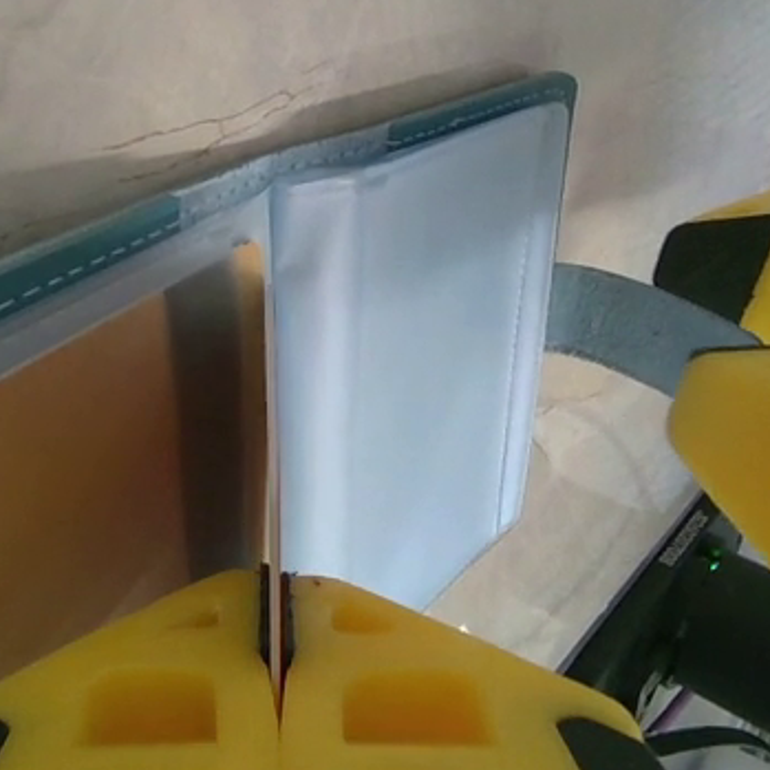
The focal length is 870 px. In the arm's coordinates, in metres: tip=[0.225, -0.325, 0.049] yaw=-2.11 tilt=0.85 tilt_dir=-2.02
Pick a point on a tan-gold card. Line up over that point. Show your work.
Tan-gold card: at (56, 473)
Going straight down, the gripper lands at: (146, 542)
Gap right in the picture ≈ -0.011 m
Gap up in the picture ≈ 0.016 m
Picture right, in the arm's axes = (cos(yaw), sin(yaw)) = (cos(-2.11), sin(-2.11)) = (-0.513, -0.858)
Picture up, in the arm's axes = (-sin(yaw), cos(yaw)) = (0.858, -0.513)
Move = gap right * picture right + gap up * picture up = -0.011 * (-0.513, -0.858) + 0.016 * (0.858, -0.513) = (0.019, 0.001) m
Target = tip + move = (0.225, -0.325) + (0.019, 0.001) = (0.244, -0.324) m
Length of the move = sqrt(0.019^2 + 0.001^2) = 0.019 m
Lined up to begin with (within 0.02 m)? 0.019 < 0.02, so yes
